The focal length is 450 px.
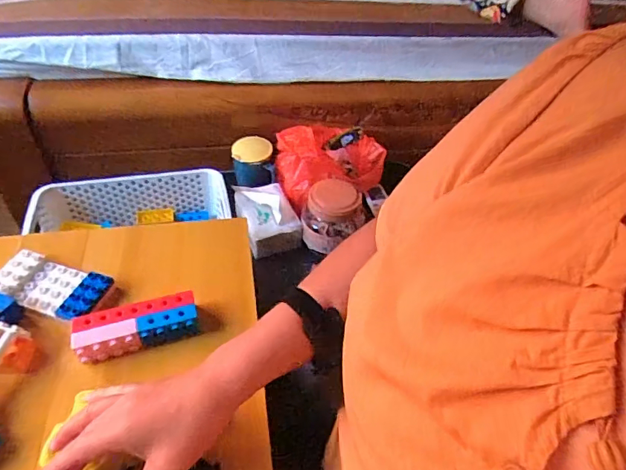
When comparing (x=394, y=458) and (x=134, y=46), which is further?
(x=134, y=46)

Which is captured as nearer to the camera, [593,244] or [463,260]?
[593,244]

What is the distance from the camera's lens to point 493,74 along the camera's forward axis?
3.409 ft

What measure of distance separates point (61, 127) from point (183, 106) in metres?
0.247

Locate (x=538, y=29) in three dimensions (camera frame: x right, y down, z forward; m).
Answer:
(0.531, -0.484, 1.025)

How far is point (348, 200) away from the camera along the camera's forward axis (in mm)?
798

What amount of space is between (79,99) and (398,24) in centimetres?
68.8

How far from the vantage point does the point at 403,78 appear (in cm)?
100.5

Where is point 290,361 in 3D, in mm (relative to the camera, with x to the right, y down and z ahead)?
(-20, 113, 414)

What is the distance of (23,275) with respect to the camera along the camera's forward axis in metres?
0.563

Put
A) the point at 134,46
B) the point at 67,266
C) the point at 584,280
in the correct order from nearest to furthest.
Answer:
the point at 584,280, the point at 67,266, the point at 134,46

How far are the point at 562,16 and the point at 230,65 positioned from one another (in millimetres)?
782

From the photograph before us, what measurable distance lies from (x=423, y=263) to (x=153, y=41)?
2.699 feet

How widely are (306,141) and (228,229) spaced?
0.279 meters

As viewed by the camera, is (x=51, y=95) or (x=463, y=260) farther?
(x=51, y=95)

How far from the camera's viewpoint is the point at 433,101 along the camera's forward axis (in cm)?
102.6

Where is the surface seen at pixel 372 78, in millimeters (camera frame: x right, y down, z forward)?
(133, -347, 987)

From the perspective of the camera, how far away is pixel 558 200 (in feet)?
0.688

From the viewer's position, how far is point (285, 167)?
900 millimetres

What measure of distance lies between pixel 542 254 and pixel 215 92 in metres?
0.844

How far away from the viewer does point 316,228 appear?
859 mm

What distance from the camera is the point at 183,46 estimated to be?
88.9cm

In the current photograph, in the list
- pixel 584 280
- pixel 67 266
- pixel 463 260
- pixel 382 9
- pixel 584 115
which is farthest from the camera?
pixel 382 9
